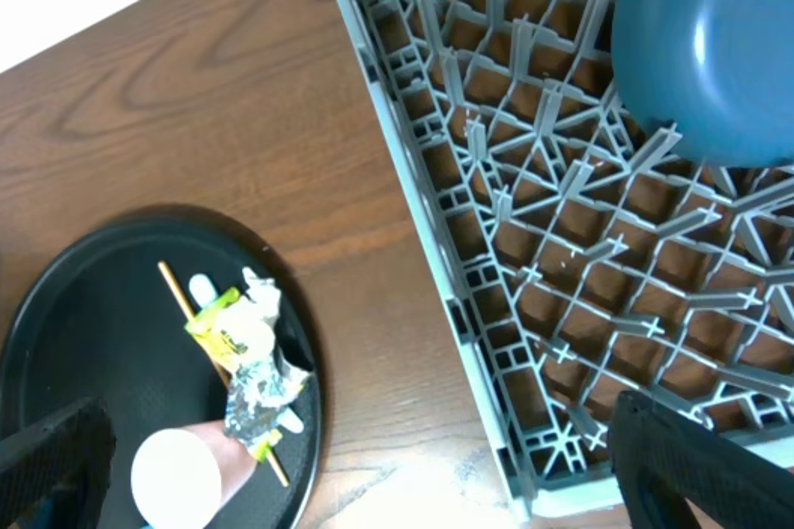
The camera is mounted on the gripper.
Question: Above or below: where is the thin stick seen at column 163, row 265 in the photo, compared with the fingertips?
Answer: In the photo, the thin stick seen at column 163, row 265 is above the fingertips.

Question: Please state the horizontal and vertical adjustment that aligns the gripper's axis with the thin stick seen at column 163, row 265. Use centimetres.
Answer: It's 19.6 cm left and 13.4 cm down in the gripper's frame.

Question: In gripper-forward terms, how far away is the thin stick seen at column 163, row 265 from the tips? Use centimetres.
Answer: 35.6 cm more.

